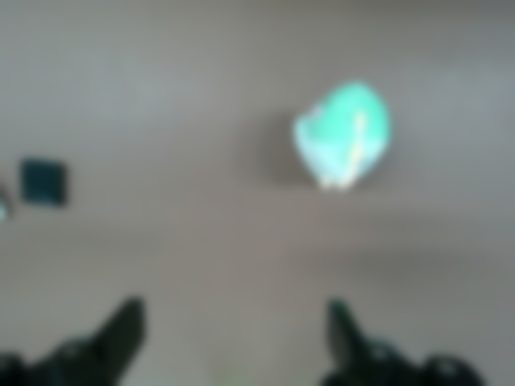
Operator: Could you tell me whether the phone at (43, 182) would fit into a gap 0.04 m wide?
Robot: no
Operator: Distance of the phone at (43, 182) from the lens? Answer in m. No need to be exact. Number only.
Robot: 0.57
